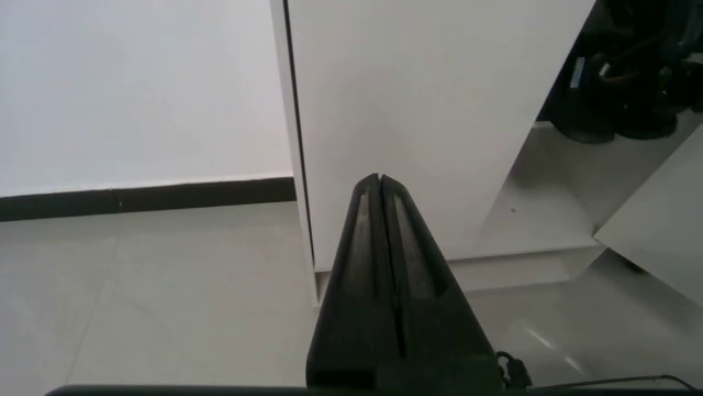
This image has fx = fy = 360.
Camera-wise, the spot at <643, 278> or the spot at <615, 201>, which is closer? the spot at <615, 201>
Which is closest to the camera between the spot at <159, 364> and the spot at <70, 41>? the spot at <70, 41>
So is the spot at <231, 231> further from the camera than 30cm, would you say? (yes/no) yes
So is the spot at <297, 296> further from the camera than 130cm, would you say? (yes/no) no
